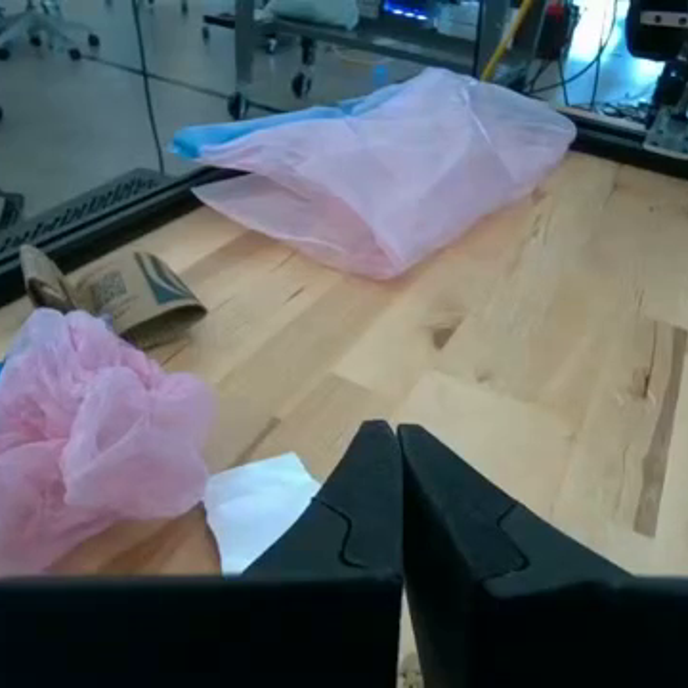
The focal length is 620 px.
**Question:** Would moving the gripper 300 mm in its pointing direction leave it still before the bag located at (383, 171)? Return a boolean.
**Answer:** True

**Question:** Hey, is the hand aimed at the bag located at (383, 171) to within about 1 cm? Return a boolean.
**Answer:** False

